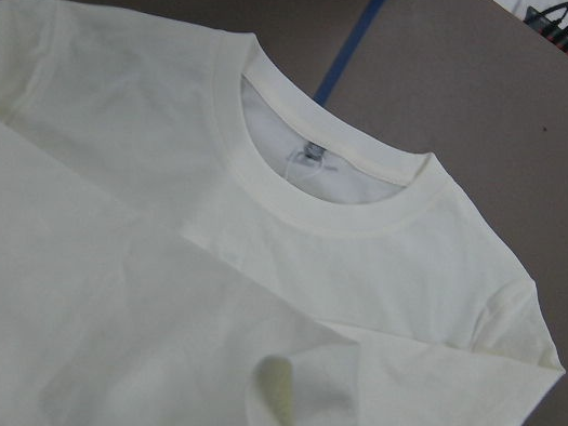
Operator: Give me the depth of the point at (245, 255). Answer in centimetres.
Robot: about 34.9 cm
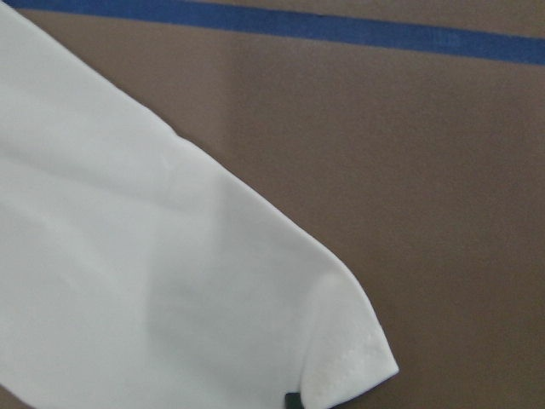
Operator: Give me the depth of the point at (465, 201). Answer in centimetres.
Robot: about 15.2 cm
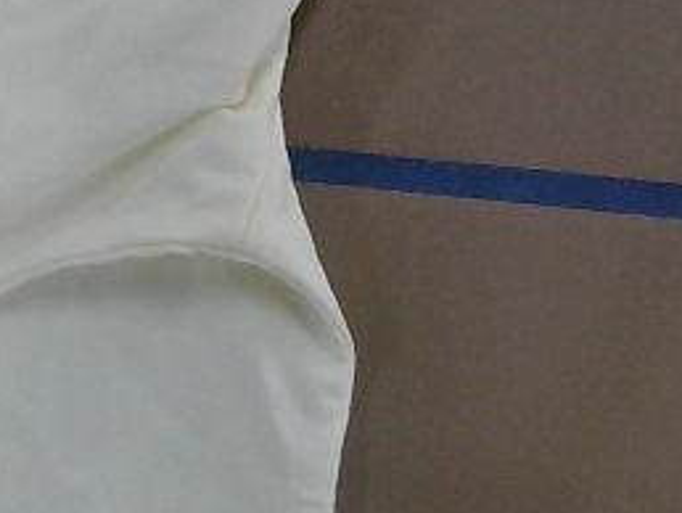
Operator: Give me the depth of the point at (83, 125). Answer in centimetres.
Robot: about 35.5 cm
